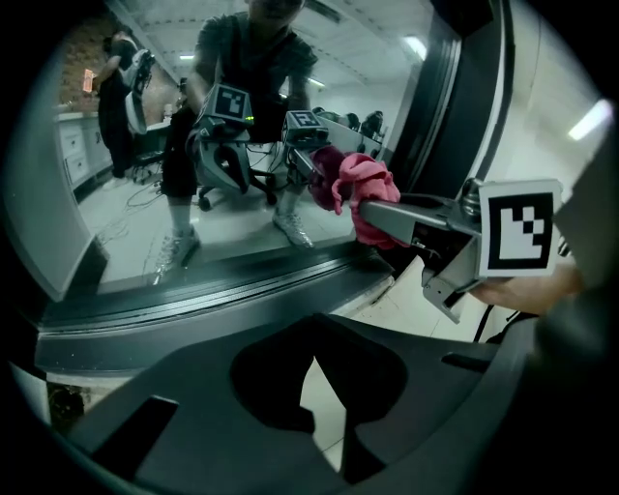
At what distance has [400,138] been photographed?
0.913 feet

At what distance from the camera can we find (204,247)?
1.569 ft

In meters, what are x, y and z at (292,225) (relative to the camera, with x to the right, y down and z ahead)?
(-0.078, -0.086, 0.602)

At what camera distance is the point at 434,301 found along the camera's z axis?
12.7cm

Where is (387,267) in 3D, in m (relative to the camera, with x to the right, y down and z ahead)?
(0.199, 0.055, 0.352)

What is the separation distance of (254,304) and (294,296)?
2.63 inches

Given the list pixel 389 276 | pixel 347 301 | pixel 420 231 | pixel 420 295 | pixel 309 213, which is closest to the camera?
pixel 420 231

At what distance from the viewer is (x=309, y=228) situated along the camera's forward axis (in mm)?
722

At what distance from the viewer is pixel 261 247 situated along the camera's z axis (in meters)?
0.552

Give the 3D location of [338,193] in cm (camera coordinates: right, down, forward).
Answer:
(3.0, -5.9, 15.6)

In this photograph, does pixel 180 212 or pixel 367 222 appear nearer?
pixel 367 222

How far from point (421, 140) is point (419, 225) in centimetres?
30.5

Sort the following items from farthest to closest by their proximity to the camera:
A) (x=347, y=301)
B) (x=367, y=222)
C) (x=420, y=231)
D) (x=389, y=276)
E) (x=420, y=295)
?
(x=420, y=295), (x=389, y=276), (x=347, y=301), (x=367, y=222), (x=420, y=231)

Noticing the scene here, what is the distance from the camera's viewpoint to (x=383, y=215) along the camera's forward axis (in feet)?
0.459

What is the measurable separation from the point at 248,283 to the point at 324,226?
1.926 ft

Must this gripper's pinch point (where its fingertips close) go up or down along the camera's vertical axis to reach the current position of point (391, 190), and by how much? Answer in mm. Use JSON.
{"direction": "up", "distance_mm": 121}

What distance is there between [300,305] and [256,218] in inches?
22.39

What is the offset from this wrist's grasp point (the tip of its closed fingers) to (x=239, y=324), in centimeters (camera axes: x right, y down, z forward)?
(-11.2, 6.0, 7.3)

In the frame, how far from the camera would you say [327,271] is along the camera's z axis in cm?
29.9

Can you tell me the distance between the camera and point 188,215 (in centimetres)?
38.8

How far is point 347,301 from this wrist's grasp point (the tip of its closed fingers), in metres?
0.173

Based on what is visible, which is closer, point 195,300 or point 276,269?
point 195,300

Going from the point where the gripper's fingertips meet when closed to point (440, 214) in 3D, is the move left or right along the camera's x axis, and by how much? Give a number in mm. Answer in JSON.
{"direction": "right", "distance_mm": 109}

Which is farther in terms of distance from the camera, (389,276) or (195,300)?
(389,276)

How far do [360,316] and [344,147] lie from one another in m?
1.055

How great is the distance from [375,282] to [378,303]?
6.67 inches

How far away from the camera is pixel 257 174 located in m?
0.927
